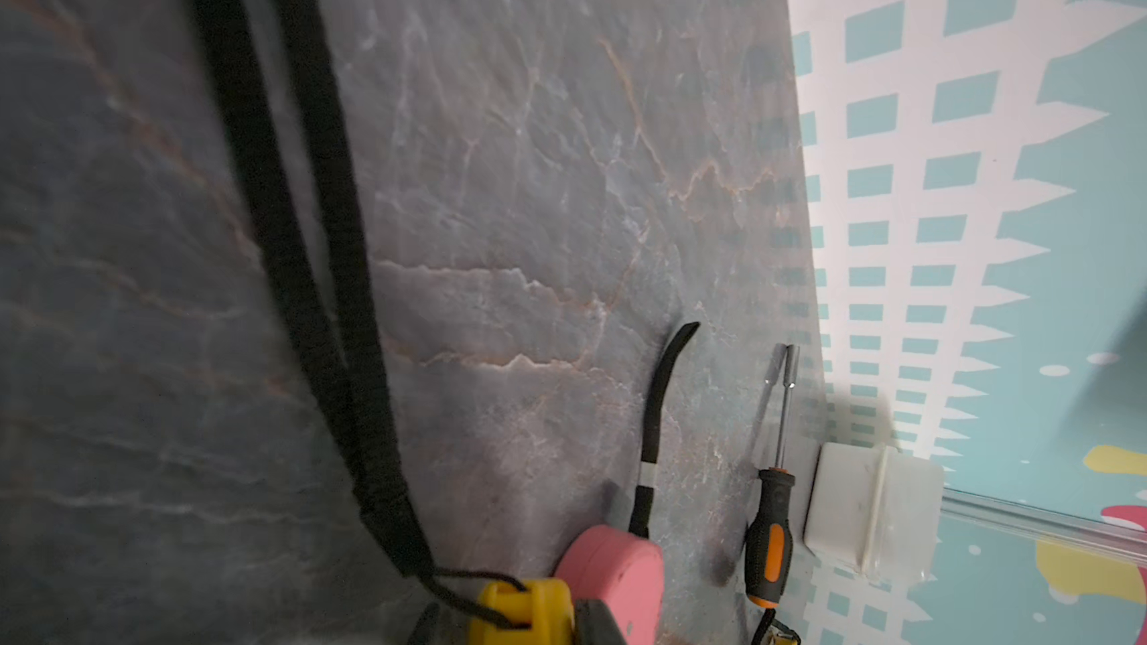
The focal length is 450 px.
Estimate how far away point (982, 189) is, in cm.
34.4
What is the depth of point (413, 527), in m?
0.103
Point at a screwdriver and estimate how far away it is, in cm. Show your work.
Location: (769, 542)
Edges: (761, 607), (794, 345)
Span in pixels = √((794 - 761)² + (607 - 345)²) = 264 px
True span ≈ 19.8 cm
Distance from the camera = focal length · true span / span in pixels = 450 · 19.8 / 264 = 33.8 cm
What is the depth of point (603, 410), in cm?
16.6
